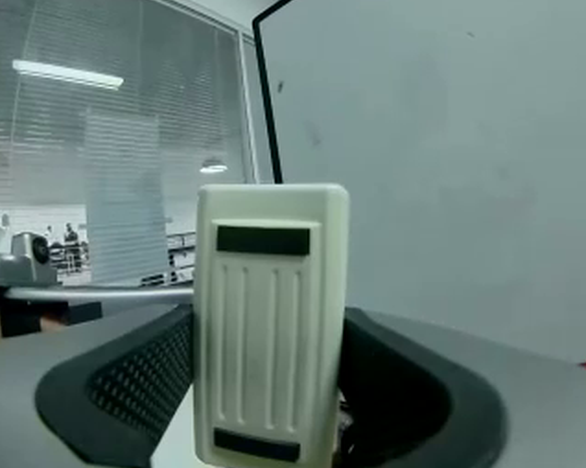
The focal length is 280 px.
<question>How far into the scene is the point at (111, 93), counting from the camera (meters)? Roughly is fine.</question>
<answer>0.87</answer>
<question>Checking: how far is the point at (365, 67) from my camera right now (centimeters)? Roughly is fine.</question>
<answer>42</answer>
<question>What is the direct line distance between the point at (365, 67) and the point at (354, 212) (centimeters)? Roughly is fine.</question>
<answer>26</answer>
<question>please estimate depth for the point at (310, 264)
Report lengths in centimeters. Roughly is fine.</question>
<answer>9</answer>
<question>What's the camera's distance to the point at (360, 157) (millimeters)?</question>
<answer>464</answer>
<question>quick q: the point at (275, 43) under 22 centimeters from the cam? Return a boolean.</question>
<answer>false</answer>
